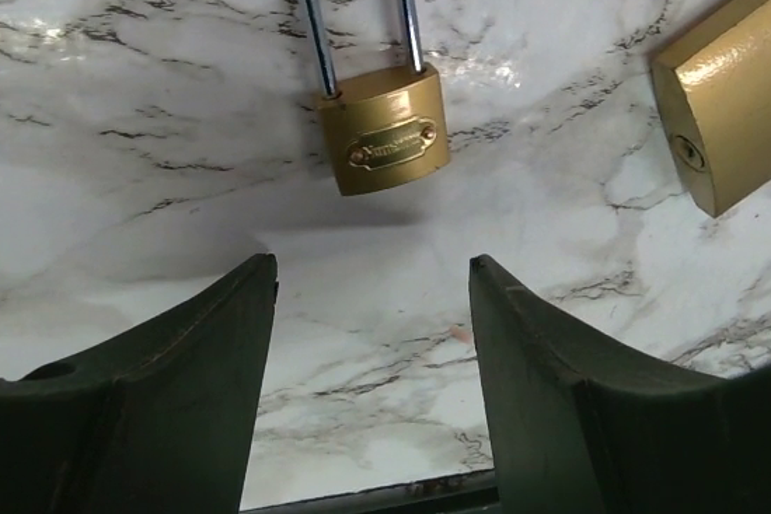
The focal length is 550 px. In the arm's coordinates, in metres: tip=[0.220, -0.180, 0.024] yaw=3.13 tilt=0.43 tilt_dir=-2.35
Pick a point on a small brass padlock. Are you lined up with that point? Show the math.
Small brass padlock: at (377, 140)
Going straight down, the gripper lands at: (359, 237)
Error right in the picture ≈ 0.003 m
Error up in the picture ≈ 0.037 m
Picture right, in the arm's axes = (cos(yaw), sin(yaw)) = (cos(3.13), sin(3.13)) = (-1.000, 0.012)
Picture up, in the arm's axes = (-sin(yaw), cos(yaw)) = (-0.012, -1.000)
Move = error right × picture right + error up × picture up = 0.003 × (-1.000, 0.012) + 0.037 × (-0.012, -1.000) = (-0.003, -0.037) m
Target = tip + move = (0.220, -0.180) + (-0.003, -0.037) = (0.217, -0.217) m
Length of the move = √((-0.003)² + (-0.037)²) = 0.037 m
Lined up (within 0.02 m)? 0.037 ≥ 0.02, so no
